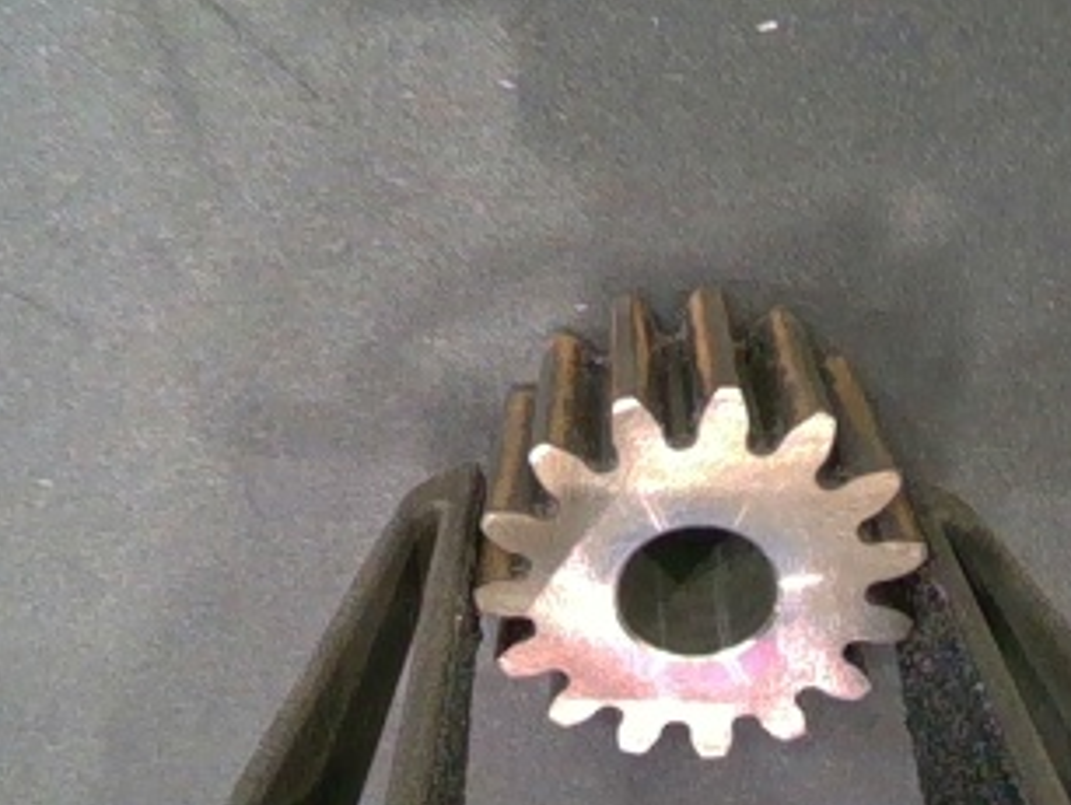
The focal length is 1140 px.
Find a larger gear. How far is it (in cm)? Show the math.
Position in the image: (698, 523)
Edge pixels: (494, 484), (909, 571)
Span in pixels = √((909 - 494)² + (571 - 484)²) = 424 px
Actual span ≈ 4.0 cm
Depth = focal length · actual span / span in pixels = 1140 · 4.0 / 424 = 10.8 cm
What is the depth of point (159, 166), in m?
0.113
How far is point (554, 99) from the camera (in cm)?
10.8
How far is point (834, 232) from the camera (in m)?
0.114
